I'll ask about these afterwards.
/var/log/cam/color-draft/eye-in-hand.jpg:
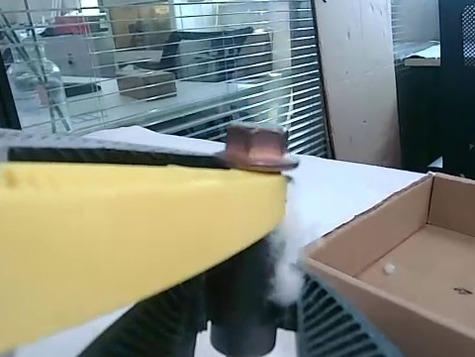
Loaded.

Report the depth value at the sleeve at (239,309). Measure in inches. 4.6 inches.
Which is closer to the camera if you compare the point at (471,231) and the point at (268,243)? The point at (268,243).
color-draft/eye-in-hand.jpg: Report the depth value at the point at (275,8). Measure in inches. 53.6 inches.
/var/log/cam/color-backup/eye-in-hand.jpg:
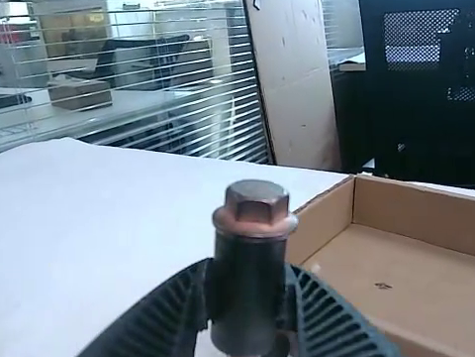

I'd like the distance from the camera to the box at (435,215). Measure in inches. 12.2 inches.
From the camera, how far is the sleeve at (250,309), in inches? 4.6 inches.
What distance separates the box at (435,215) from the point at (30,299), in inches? 11.6 inches.
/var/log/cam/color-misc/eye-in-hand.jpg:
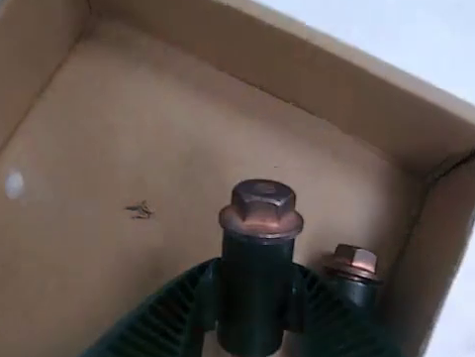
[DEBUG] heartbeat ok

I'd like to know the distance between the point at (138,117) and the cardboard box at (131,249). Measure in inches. 2.1 inches.
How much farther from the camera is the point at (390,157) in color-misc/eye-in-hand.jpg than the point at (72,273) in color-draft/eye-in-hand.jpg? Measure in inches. 4.3 inches.
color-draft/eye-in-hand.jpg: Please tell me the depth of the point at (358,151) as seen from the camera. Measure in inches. 57.0 inches.
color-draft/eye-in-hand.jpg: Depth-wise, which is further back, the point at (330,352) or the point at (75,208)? The point at (330,352).
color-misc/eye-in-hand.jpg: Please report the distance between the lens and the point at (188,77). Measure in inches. 7.5 inches.
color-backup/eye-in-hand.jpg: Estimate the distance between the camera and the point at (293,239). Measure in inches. 12.0 inches.
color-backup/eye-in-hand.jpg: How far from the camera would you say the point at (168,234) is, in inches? 15.9 inches.
